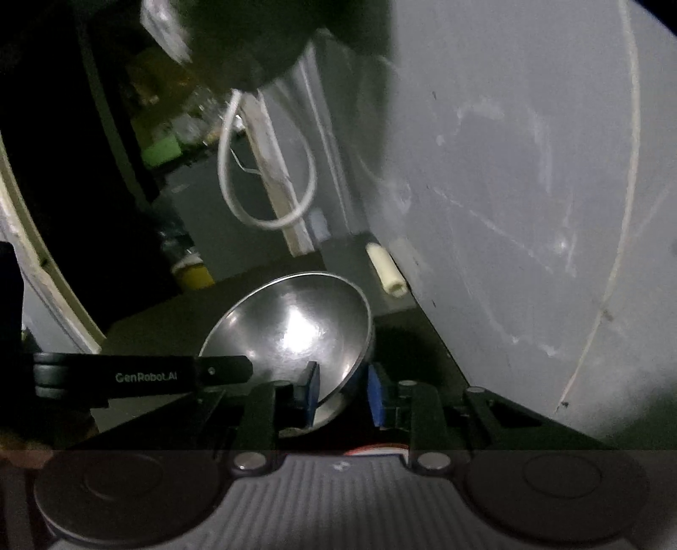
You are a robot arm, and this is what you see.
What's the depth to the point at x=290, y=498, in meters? I'd say 0.043m.
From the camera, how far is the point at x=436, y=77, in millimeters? The camera is 119mm from the point at x=436, y=77.
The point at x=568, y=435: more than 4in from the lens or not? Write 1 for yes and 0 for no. 0
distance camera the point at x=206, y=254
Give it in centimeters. I'd estimate 103.4cm.
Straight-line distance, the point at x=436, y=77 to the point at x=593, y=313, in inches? Around 4.8in.
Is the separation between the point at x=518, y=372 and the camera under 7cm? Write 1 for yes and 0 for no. 0
